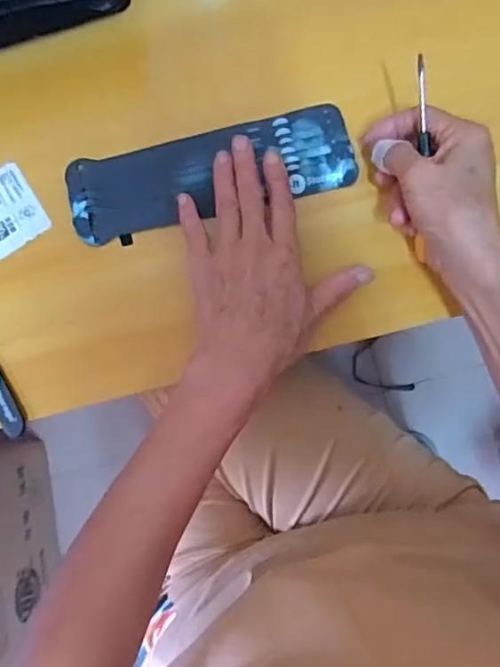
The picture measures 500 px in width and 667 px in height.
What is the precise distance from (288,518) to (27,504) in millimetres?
518

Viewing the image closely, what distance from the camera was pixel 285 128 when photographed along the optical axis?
0.406m

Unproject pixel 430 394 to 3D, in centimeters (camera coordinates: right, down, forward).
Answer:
(27.9, 9.4, 88.8)

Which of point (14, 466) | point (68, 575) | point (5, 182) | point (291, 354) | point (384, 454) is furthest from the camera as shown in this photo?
point (14, 466)

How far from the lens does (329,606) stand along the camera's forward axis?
0.983 ft

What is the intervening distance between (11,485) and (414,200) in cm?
71.3

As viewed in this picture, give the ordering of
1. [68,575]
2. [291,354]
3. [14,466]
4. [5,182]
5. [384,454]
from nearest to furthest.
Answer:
[68,575], [291,354], [5,182], [384,454], [14,466]

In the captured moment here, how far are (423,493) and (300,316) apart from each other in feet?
0.629

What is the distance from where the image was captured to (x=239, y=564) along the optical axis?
1.397ft

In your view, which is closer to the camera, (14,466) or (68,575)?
(68,575)

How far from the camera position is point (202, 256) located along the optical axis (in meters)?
0.373

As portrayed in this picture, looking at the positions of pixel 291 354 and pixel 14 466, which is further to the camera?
pixel 14 466

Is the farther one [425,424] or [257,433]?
[425,424]

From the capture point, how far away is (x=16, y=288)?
0.412m

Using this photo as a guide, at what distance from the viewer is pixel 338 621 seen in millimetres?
287

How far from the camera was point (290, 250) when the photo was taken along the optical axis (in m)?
0.369

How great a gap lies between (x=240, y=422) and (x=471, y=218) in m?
0.175

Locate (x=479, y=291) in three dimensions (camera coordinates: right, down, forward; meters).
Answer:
(0.132, -0.024, 0.330)

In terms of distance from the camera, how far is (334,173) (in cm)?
39.9

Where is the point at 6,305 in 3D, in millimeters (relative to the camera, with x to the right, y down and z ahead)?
(-176, -21, 411)

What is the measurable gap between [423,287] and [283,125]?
0.503 ft

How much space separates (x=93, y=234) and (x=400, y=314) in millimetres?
228

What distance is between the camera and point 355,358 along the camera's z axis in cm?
88.8
